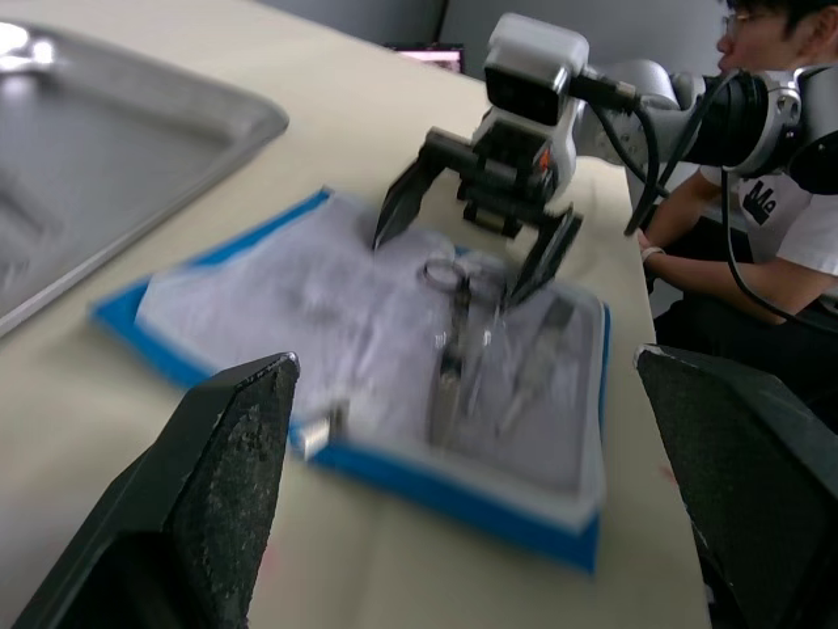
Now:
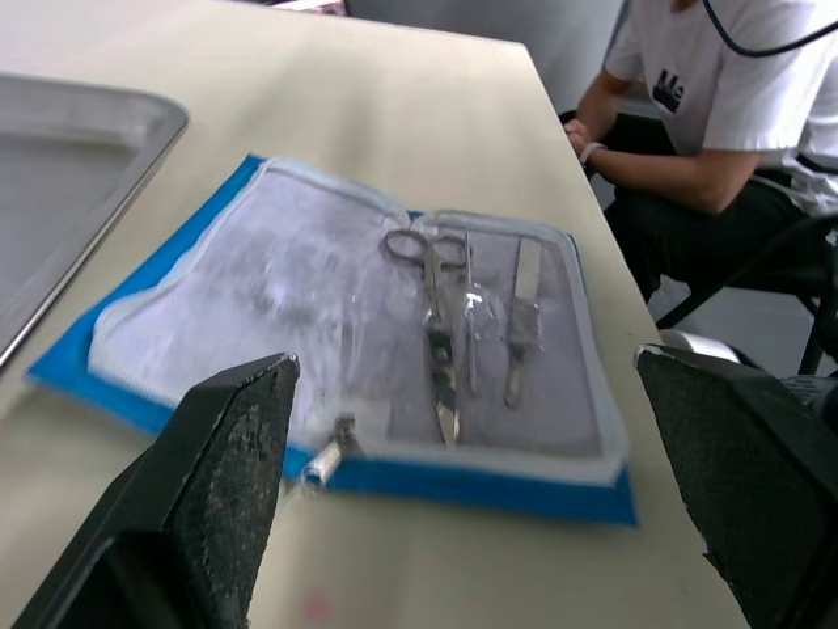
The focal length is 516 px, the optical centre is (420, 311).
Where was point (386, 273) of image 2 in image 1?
[419, 294]
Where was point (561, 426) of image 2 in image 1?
[543, 464]
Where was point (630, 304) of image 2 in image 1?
hidden
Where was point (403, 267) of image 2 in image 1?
[436, 293]
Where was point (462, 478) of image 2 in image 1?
[434, 482]
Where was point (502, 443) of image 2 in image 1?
[481, 463]
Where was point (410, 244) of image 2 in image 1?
[450, 275]
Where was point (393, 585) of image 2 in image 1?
[342, 555]
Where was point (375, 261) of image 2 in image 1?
[410, 283]
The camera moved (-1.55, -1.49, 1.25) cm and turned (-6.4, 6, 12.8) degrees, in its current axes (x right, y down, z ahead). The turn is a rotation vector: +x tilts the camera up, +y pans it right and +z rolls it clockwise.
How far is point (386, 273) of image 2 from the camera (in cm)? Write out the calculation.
In image 1: (419, 294)
Lens distortion: small
With the camera's turn undone = (419, 294) rotated by (6.4, -6, -12.8) degrees = (355, 243)
Shift in x = 355 - 386 = -31 px
Pixels from centre = 355 - 420 = -65 px
Depth = (focal length * move right - pixels from centre * move ahead) / shift = (516 * (-1.55) - (-65) * 1.25) / (-31) = (-799.8 - (-81.25)) / (-31) = -718.55 / (-31) = 23.2 cm
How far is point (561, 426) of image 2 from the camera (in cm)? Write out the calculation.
In image 1: (543, 464)
Lens distortion: small
With the camera's turn undone = (543, 464) rotated by (6.4, -6, -12.8) degrees = (508, 377)
Shift in x = 508 - 561 = -53 px
Pixels from centre = 508 - 420 = 88 px
Depth = (focal length * move right - pixels from centre * move ahead) / shift = (516 * (-1.55) - 88 * 1.25) / (-53) = (-799.8 - 110) / (-53) = -909.8 / (-53) = 17.2 cm
